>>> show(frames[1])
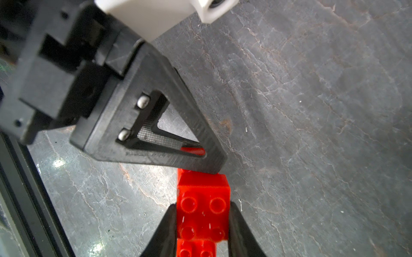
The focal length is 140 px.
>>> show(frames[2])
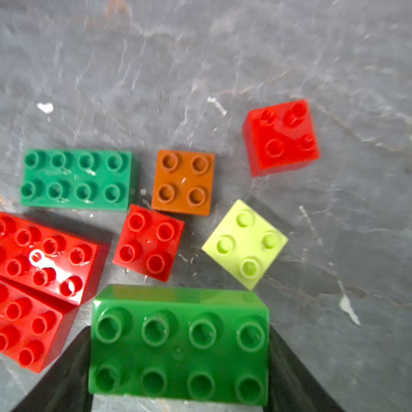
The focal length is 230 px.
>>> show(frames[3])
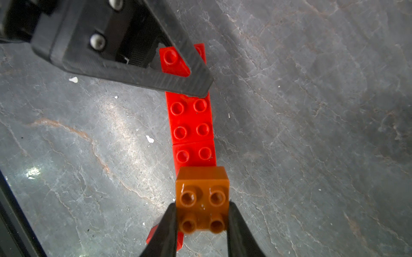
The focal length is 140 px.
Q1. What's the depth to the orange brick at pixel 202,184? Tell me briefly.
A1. Close to 3.3 inches.

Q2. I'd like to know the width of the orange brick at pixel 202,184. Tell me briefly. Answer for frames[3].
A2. Close to 1.2 inches.

